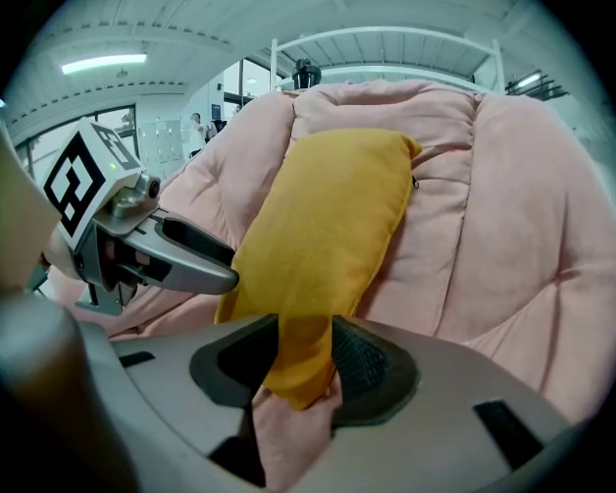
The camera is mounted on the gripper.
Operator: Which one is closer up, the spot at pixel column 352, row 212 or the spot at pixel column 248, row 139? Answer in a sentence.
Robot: In this photo, of the spot at pixel column 352, row 212 and the spot at pixel column 248, row 139, the one closer to the camera is the spot at pixel column 352, row 212.
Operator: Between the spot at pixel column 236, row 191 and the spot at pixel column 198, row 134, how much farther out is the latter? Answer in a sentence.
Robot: The difference in camera distance, the spot at pixel column 198, row 134 minus the spot at pixel column 236, row 191, is 2.167 m.
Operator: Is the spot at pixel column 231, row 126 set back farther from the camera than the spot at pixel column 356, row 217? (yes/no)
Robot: Yes
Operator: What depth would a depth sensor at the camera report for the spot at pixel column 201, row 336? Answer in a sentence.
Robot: Along the camera's viewing axis, the spot at pixel column 201, row 336 is 0.052 m out.
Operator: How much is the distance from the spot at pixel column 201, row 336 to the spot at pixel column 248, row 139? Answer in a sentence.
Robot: The real-world distance between the spot at pixel column 201, row 336 and the spot at pixel column 248, row 139 is approximately 0.343 m.
